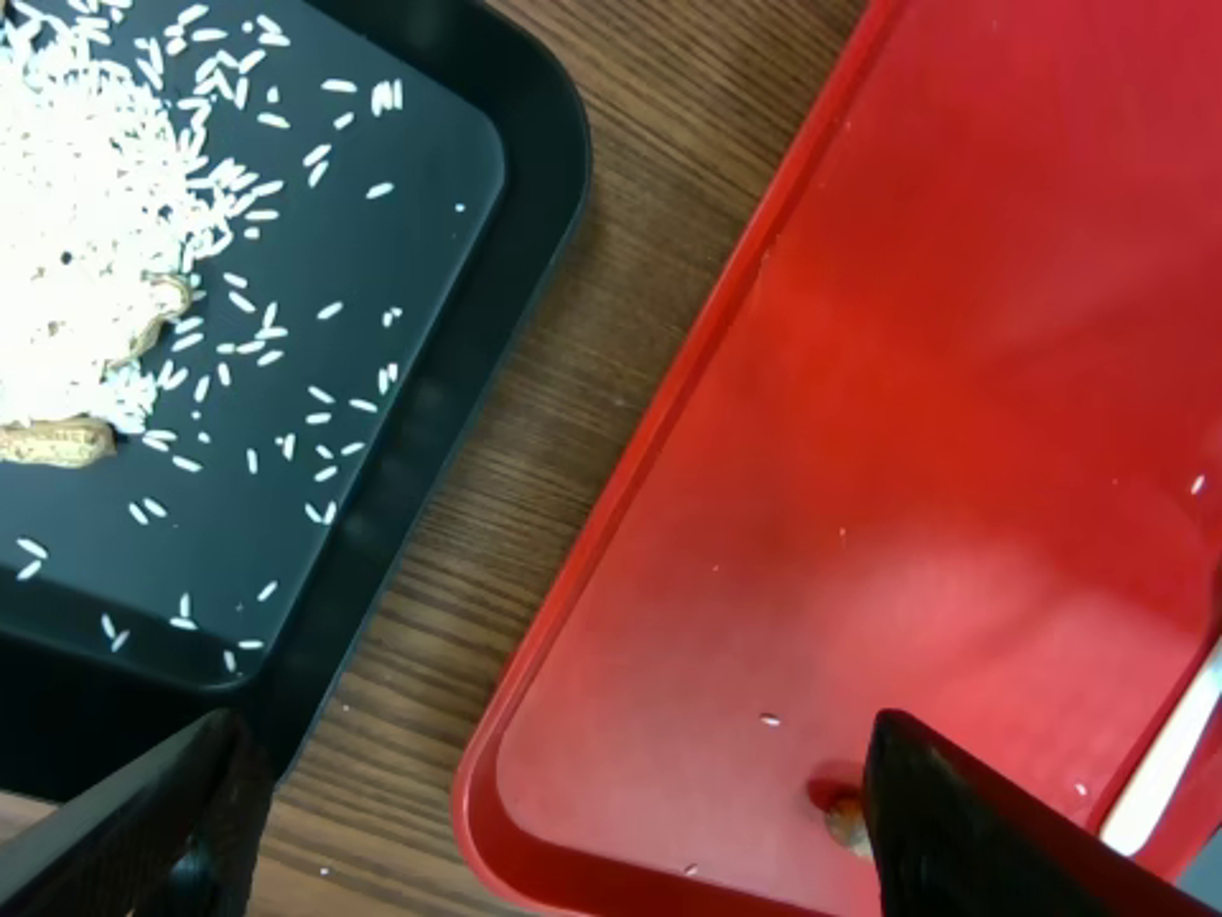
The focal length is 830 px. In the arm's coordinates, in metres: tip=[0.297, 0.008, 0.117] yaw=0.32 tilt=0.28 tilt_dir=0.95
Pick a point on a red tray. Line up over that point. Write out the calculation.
Red tray: pixel (1019, 383)
Where the gripper would land: (448, 448)
Gap right in the picture: about 0.173 m
Gap up in the picture: about 0.012 m
Picture right, in the arm's axes = (cos(yaw), sin(yaw)) = (cos(0.32), sin(0.32)) = (0.949, 0.315)
Picture up, in the arm's axes = (-sin(yaw), cos(yaw)) = (-0.315, 0.949)
Move = gap right * picture right + gap up * picture up = 0.173 * (0.949, 0.315) + 0.012 * (-0.315, 0.949) = (0.160, 0.066) m
Goal = tip + move = (0.297, 0.008) + (0.160, 0.066) = (0.457, 0.074) m
Length of the move = sqrt(0.160^2 + 0.066^2) = 0.173 m
Lined up before moving (within 0.02 m)? 0.173 >= 0.02, so no
